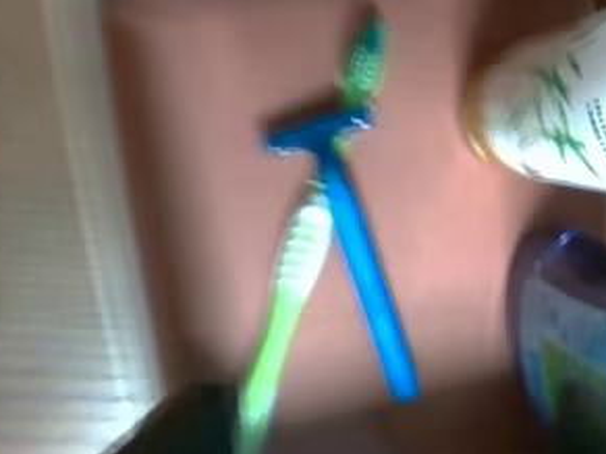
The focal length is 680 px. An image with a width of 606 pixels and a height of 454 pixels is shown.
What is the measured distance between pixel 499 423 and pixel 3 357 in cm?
19.2

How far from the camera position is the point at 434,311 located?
27.1cm

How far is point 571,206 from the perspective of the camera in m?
0.273

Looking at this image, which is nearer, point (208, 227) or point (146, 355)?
point (146, 355)

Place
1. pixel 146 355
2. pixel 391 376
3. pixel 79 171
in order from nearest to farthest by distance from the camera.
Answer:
1. pixel 146 355
2. pixel 79 171
3. pixel 391 376

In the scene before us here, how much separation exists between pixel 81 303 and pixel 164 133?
0.220 feet

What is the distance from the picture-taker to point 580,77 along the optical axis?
170mm

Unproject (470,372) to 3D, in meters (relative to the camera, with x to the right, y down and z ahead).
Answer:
(0.069, 0.059, 0.277)

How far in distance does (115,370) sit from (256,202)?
7.9 cm

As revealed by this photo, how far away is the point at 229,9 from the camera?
0.242 m

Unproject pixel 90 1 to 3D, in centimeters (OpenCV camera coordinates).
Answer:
(-7.3, -7.8, 23.4)

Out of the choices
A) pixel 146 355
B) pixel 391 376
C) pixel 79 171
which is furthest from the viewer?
pixel 391 376

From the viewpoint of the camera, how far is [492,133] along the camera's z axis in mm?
233

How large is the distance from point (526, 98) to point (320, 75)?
0.081 metres

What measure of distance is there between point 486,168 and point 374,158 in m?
0.047

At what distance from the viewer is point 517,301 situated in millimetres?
262

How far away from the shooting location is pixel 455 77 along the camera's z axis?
0.258 metres

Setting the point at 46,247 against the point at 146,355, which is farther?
the point at 46,247

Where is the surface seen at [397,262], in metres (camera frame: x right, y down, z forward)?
(0.038, 0.014, 0.266)

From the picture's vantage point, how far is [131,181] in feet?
0.779

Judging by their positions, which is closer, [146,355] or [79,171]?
[146,355]

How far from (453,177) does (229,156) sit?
0.288ft

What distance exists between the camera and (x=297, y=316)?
0.262 m
